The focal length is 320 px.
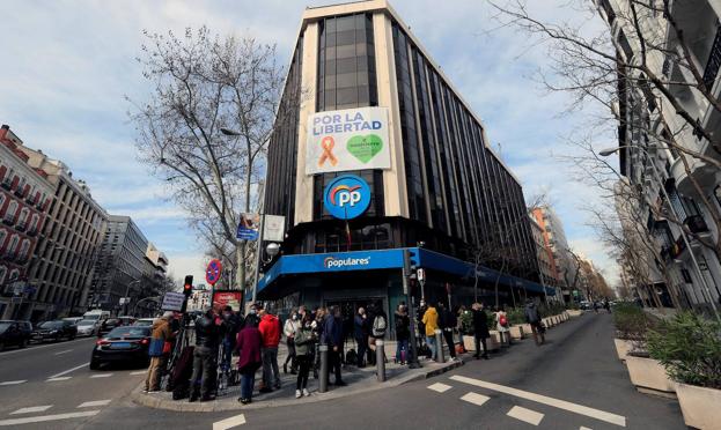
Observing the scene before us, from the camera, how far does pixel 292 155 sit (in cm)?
2673

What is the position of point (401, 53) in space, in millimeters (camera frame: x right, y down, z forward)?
(3708, -14779, 28969)

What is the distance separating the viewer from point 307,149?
23.3m

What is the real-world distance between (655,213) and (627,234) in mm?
14552

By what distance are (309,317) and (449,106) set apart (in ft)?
115

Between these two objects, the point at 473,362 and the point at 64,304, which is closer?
the point at 473,362

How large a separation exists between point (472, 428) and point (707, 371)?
11.6 ft

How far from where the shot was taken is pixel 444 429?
502 centimetres

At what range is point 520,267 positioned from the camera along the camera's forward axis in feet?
152

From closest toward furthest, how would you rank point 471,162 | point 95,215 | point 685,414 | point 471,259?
point 685,414, point 471,259, point 471,162, point 95,215

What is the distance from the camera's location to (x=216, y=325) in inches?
282

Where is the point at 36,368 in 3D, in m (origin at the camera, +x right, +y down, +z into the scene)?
(-11.80, 5.58, 11.52)

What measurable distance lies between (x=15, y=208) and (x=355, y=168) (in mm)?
44908

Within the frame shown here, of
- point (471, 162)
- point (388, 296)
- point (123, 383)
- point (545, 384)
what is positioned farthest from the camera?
point (471, 162)

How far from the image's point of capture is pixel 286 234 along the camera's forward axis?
2528 centimetres

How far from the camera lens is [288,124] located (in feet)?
89.6

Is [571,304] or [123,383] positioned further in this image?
[571,304]

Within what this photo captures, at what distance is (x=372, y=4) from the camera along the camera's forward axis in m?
28.1

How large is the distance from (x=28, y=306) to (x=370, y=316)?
54533mm

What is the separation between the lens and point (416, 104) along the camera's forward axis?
28.4 metres

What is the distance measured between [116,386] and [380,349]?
7.52 metres

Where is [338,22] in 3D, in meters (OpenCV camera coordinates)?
(-1.94, -17.02, 27.95)

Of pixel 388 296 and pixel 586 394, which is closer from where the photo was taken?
pixel 586 394
